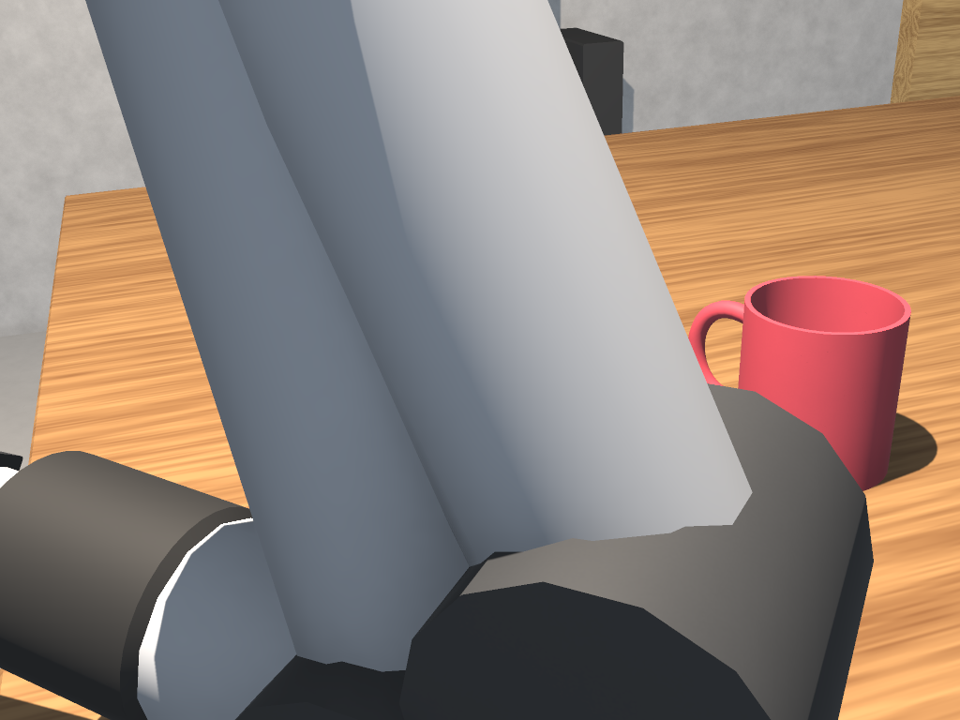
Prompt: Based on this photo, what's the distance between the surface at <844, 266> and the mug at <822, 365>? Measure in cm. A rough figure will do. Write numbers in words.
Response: Thirty-seven centimetres.

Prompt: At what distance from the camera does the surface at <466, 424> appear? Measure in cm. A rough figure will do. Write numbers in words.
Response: Eighteen centimetres.

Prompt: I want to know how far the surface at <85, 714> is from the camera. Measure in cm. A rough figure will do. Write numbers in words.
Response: Forty-two centimetres.

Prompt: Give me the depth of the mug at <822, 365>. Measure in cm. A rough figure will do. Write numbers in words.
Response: Fifty-two centimetres.

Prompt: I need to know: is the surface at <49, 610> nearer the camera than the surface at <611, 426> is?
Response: Nope.

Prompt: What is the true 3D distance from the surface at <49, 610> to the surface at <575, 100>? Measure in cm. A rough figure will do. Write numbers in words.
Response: Eighteen centimetres.

